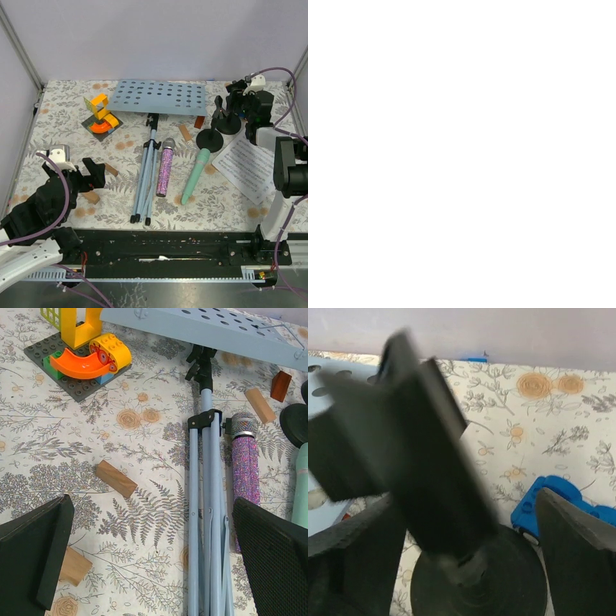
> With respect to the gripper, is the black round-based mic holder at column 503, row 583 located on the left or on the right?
right
